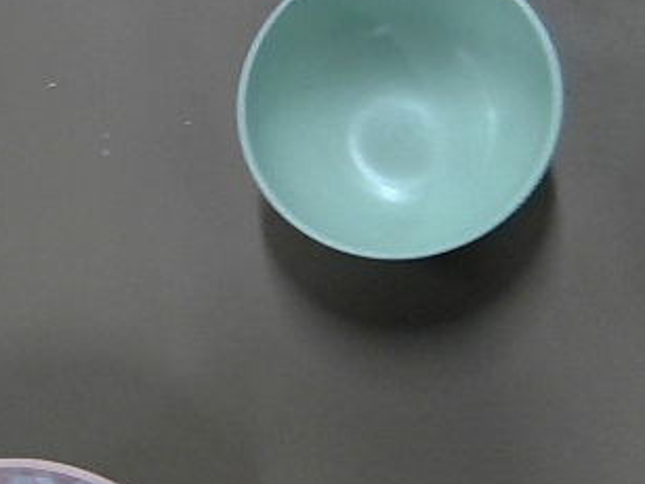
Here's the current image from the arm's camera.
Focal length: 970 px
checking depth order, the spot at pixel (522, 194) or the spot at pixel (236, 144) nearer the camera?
the spot at pixel (522, 194)
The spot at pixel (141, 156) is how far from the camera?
around 19.2 inches
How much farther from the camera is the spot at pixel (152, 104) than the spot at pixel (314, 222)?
around 2.8 inches
